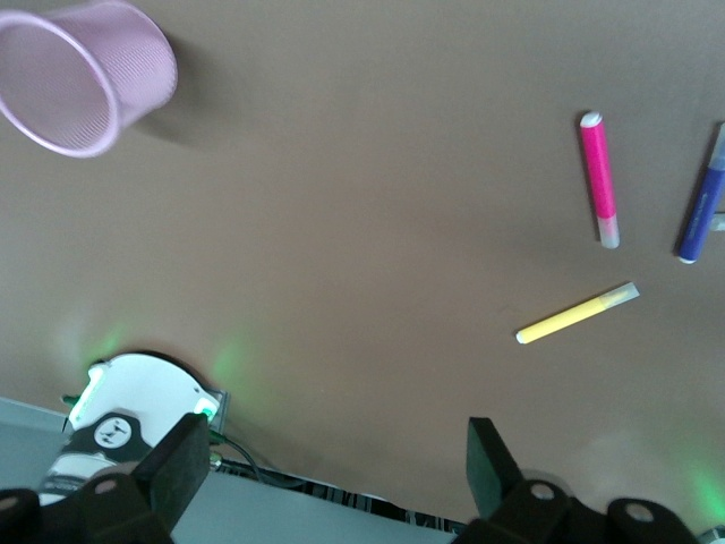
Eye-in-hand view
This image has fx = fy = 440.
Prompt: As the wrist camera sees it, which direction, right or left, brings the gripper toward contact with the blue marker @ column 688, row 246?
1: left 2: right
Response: 2

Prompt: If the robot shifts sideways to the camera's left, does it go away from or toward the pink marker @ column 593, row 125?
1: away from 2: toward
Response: 1

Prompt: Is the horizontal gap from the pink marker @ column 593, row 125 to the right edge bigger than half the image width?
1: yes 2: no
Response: 2

